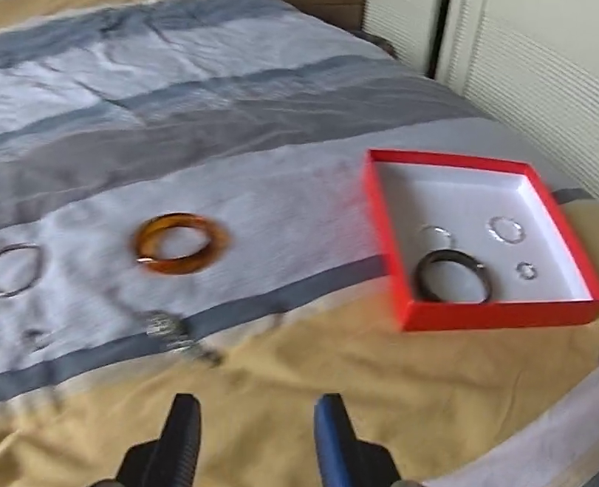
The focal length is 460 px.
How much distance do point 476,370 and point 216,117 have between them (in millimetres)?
432

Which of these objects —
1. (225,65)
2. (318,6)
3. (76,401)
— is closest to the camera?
(76,401)

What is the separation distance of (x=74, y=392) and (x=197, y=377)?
0.303ft

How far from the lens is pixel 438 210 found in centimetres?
46.1

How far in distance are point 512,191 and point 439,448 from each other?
0.340 m

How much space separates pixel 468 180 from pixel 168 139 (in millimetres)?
354

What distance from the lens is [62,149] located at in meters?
0.505

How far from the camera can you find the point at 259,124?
0.555 meters

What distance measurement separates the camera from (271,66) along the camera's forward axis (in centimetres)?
73.8

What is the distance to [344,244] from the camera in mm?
412

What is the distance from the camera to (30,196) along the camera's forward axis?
17.10 inches

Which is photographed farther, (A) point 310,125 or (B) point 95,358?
(A) point 310,125

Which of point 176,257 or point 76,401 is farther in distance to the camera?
point 176,257

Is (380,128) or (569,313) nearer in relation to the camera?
(569,313)

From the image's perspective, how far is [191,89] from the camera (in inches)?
25.09

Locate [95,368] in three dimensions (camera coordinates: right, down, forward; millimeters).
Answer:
(-149, 90, 301)

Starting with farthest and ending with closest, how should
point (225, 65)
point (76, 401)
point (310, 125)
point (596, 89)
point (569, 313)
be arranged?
point (596, 89)
point (225, 65)
point (310, 125)
point (569, 313)
point (76, 401)

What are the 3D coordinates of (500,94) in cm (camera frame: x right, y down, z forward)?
(64.7, -48.3, 130.4)

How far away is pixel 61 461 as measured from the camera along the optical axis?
24.4 cm

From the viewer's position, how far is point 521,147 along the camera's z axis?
59.9 cm

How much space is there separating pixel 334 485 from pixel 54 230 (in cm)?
40.3

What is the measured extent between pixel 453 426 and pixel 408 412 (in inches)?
1.36

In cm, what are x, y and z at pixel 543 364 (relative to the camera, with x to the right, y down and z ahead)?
(20.8, 9.6, 33.3)
